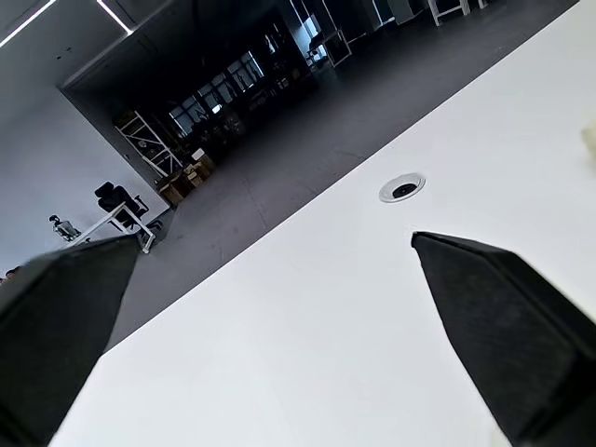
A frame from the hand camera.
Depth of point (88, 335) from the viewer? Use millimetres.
72 mm
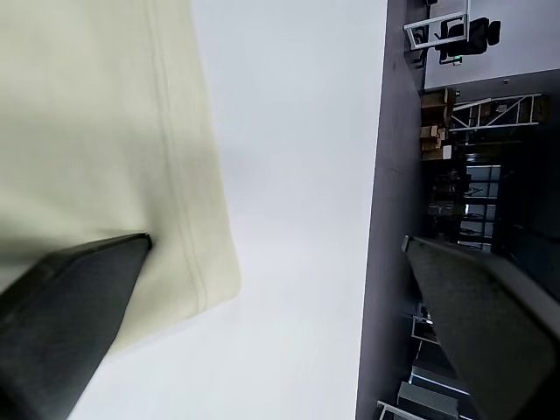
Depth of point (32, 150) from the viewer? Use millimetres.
69 mm
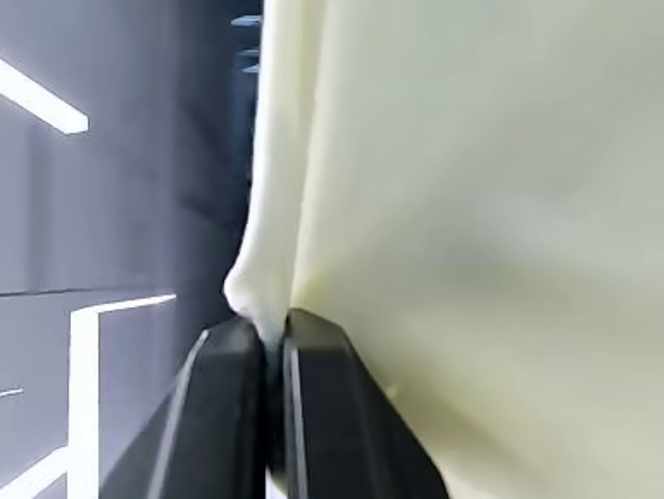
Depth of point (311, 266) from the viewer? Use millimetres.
90 mm
